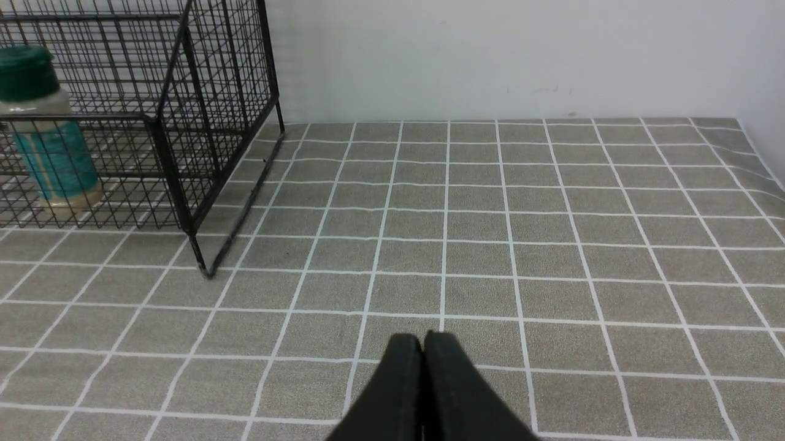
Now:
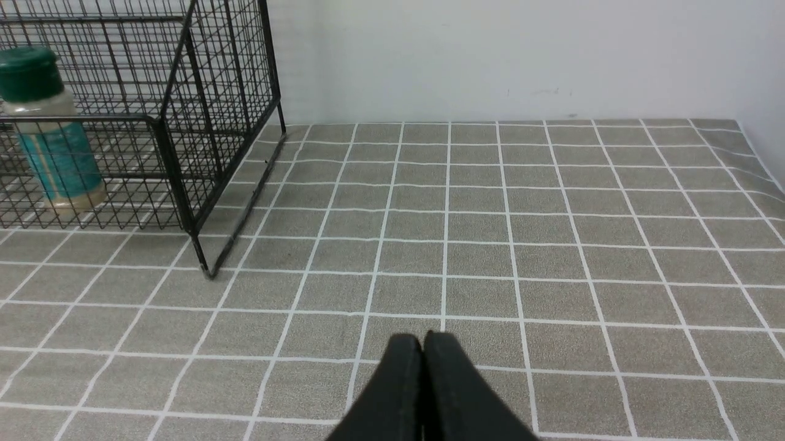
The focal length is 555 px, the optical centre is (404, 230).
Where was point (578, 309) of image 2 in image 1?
[578, 308]
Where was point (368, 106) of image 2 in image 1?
[367, 105]
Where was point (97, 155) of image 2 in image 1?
[94, 155]
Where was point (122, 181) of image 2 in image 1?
[120, 180]
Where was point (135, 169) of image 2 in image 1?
[133, 169]
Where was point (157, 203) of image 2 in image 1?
[154, 202]
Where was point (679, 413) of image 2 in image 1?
[679, 413]
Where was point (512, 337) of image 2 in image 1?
[511, 336]
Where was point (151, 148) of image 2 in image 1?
[148, 147]
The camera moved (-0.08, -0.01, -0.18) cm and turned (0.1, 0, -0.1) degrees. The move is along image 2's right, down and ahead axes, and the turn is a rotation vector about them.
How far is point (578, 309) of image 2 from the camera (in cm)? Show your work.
Match in image 1: (578, 308)
Lens distortion: small
With the camera's turn undone = (578, 308) rotated by (-0.1, 0, 0.1) degrees = (578, 309)
Disparity in x = 578 − 578 = 0 px, too small to triangulate
Depth by eye ≈ 35.5 cm
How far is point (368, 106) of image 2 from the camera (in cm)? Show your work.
Match in image 1: (367, 105)
Lens distortion: small
With the camera's turn undone = (367, 105) rotated by (-0.1, 0, 0.1) degrees = (367, 106)
Disparity in x = 367 − 368 = -1 px, too small to triangulate
Depth by eye ≈ 58.7 cm
